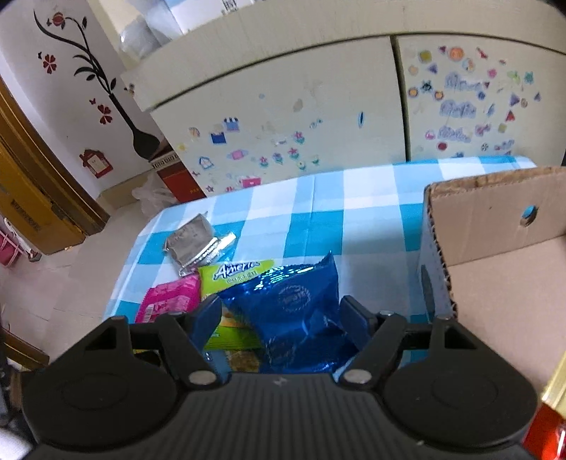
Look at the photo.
What is the true 3D distance from the cardboard box seen at <495, 255> to the blue packet seen at <294, 301>?
161 mm

Compute the depth difference, the spot at <97, 101> minus the blue packet seen at <294, 301>.
545 mm

Checking: how far is the spot at <153, 75> from my camera right now?
210 mm

Which is at a greater distance from the camera, the spot at <205, 263> or the cardboard box seen at <495, 255>?
the spot at <205, 263>

